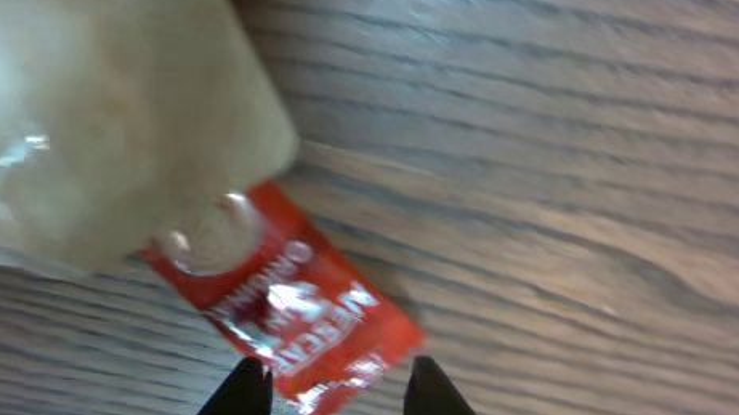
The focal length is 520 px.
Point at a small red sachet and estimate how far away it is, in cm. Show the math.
Pixel: (292, 305)
Edges: (234, 346), (332, 247)
Apparent span = sqrt((332 - 234)^2 + (346 - 247)^2) = 139 px
Actual span: about 3.0 cm
Distance from the camera = focal length * actual span / apparent span = 520 * 3.0 / 139 = 11.2 cm
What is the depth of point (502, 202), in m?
0.112
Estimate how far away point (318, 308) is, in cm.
10.9
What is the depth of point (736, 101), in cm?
11.1
